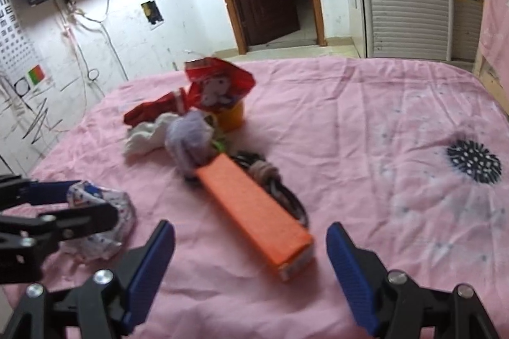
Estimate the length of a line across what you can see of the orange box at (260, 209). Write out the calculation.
True span: about 2.5 cm
Edge pixels: (238, 228), (274, 198)
Span in pixels = sqrt((274 - 238)^2 + (228 - 198)^2) = 47 px
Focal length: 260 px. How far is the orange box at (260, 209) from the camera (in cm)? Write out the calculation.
Distance = focal length * true span / span in pixels = 260 * 2.5 / 47 = 13.8 cm
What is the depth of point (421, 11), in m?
1.324
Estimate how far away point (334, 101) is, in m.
0.228
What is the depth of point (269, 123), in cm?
22.6
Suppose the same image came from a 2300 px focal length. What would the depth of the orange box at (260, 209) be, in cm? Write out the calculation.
Distance = focal length * true span / span in pixels = 2300 * 2.5 / 47 = 122.3 cm
